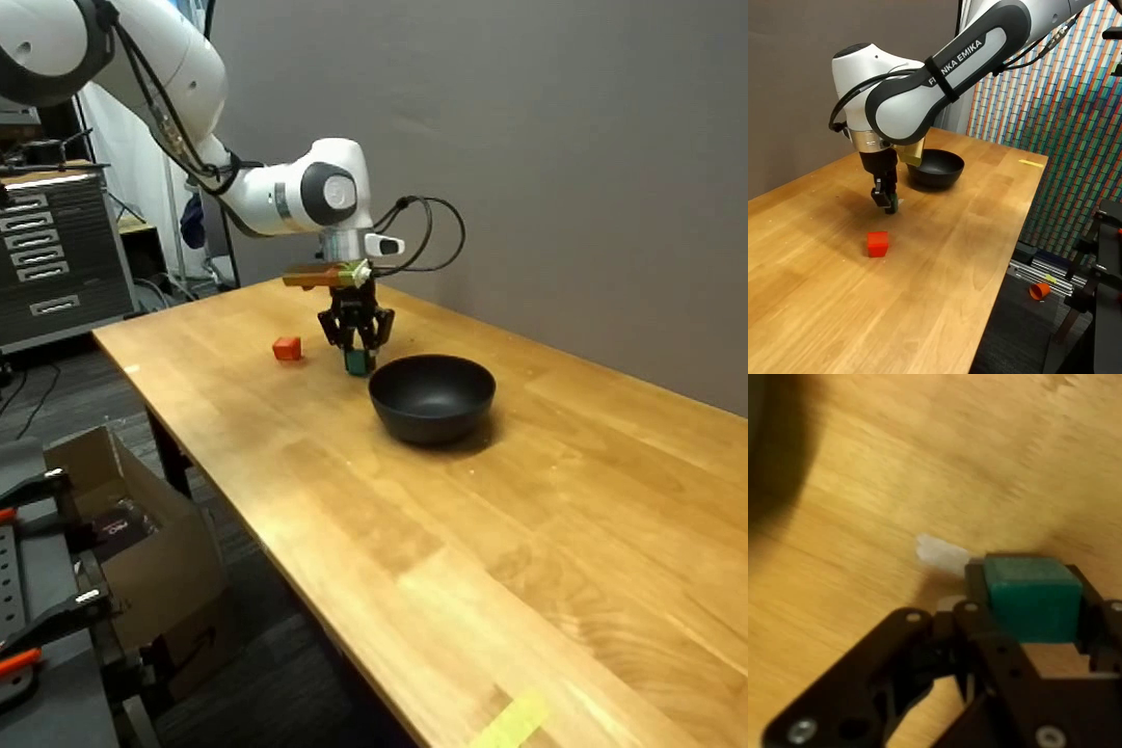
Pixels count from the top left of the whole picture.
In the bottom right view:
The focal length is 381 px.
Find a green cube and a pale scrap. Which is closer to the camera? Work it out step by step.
Green cube: at (1035, 610), depth ≈ 13.9 cm
Pale scrap: at (940, 553), depth ≈ 17.8 cm
Compare the depths: 13.9 < 17.8
Answer: green cube
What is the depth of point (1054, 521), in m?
0.168
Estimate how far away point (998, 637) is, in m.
0.102
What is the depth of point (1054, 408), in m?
0.159
